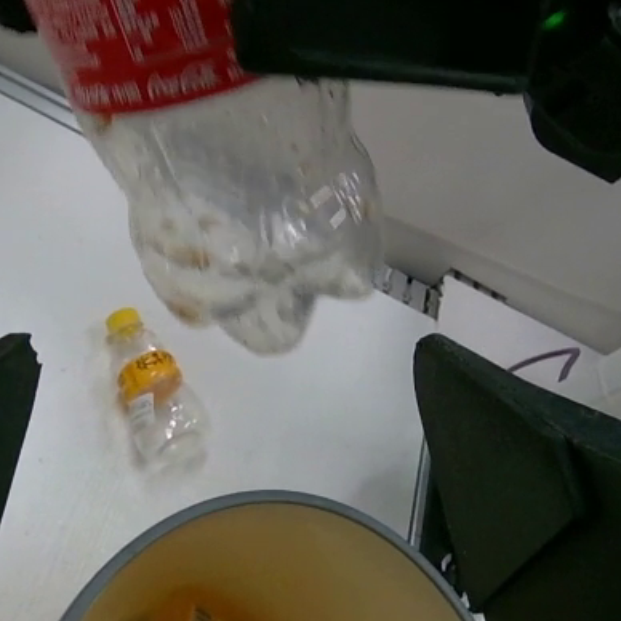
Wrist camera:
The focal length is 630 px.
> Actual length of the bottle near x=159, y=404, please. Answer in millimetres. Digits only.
152
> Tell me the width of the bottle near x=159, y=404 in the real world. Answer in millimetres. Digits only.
60
